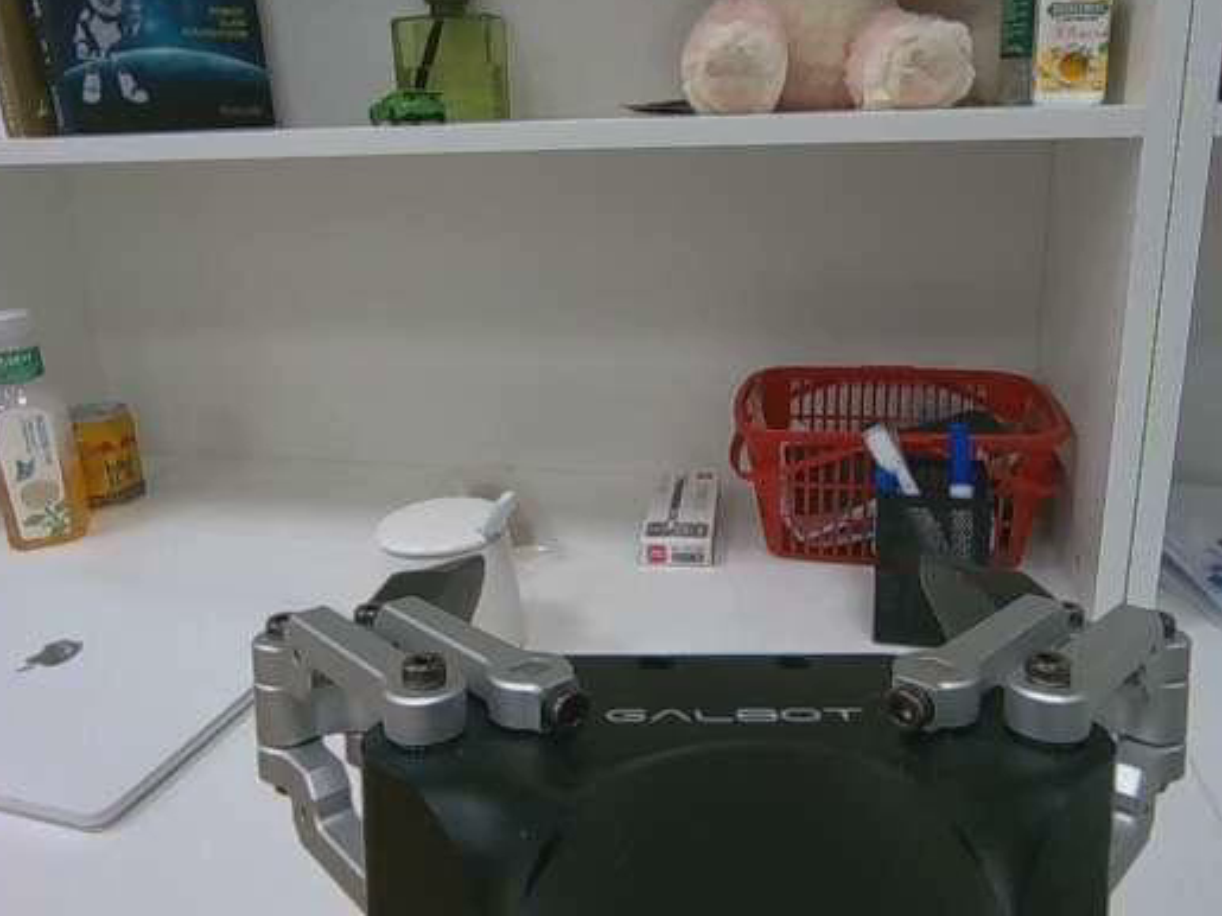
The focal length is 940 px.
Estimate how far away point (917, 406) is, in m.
0.84
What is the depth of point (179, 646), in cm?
61.9
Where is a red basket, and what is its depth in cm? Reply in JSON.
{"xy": [829, 511], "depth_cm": 71.9}
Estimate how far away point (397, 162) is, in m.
0.88
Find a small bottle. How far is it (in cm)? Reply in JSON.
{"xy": [39, 475], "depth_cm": 78.4}
